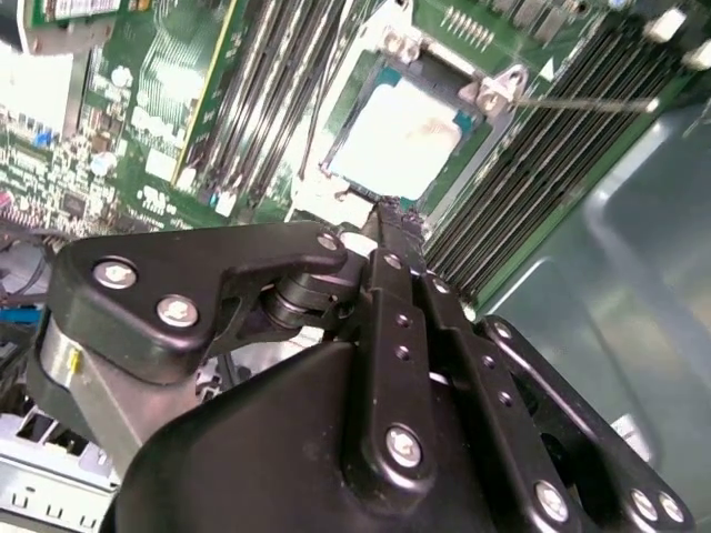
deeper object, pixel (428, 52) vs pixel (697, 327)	Pixel (428, 52)
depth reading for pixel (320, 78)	18.6 centimeters
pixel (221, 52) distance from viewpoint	15.8 centimeters
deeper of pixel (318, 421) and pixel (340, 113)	Pixel (340, 113)
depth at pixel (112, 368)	6.8 centimeters
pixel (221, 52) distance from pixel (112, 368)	12.9 centimeters
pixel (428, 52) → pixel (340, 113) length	4.4 centimeters
